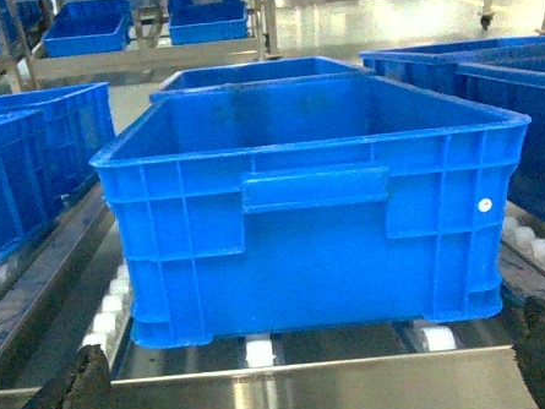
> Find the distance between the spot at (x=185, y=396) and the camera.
Around 0.364 meters
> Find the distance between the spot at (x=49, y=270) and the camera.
Around 0.558 meters
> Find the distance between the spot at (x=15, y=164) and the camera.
Around 0.647 meters
